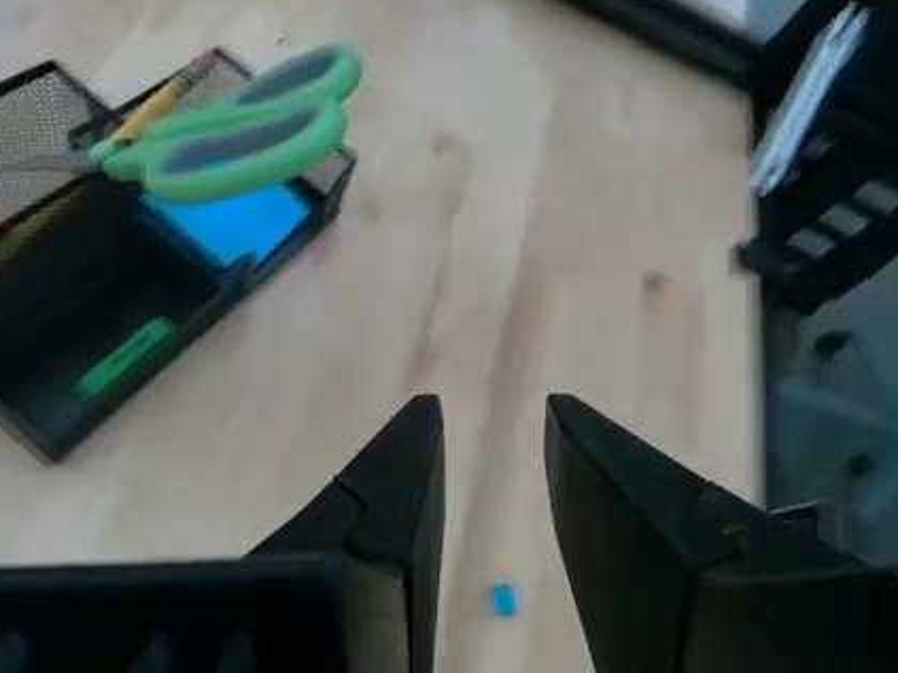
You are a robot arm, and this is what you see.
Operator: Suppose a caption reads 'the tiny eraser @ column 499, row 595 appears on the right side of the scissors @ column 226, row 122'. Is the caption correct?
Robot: yes
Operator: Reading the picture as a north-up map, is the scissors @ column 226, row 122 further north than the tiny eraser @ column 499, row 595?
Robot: yes
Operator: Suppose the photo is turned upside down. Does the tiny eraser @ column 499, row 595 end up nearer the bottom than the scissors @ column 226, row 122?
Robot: no
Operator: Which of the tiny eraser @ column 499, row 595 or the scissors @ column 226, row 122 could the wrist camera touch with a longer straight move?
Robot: the tiny eraser
